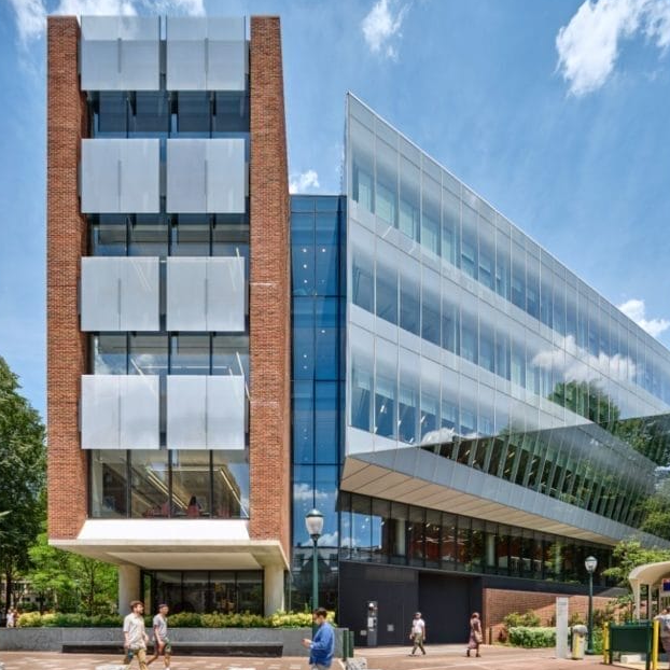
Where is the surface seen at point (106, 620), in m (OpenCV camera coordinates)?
(-8.06, 10.07, 28.72)

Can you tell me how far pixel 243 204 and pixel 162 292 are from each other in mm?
4097

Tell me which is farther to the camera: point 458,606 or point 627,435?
point 627,435

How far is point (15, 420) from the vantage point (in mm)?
50246

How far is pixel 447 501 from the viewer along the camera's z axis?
3845 cm

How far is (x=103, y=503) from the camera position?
27048 mm

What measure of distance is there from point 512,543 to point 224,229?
26.8 metres

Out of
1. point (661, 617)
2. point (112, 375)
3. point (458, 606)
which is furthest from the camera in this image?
point (458, 606)

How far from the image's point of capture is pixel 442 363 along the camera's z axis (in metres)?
35.2

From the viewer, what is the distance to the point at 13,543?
46959 mm

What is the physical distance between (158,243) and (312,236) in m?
8.28

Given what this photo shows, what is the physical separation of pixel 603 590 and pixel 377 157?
36175 millimetres

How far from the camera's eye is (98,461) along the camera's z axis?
2722 centimetres

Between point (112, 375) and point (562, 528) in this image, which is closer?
point (112, 375)

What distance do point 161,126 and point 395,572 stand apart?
2157 centimetres

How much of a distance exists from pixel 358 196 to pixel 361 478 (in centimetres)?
1108

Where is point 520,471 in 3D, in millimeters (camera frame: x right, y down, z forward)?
(9133, 6702, 40796)

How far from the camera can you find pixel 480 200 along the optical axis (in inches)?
1547

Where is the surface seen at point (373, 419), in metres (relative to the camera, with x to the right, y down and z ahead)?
(1.42, 3.15, 30.78)

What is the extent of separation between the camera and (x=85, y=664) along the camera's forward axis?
23423 mm

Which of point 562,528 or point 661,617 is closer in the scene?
point 661,617

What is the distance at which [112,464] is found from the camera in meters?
27.2

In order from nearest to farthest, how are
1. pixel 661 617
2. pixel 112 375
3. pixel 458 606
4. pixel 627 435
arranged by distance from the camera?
pixel 661 617 → pixel 112 375 → pixel 458 606 → pixel 627 435
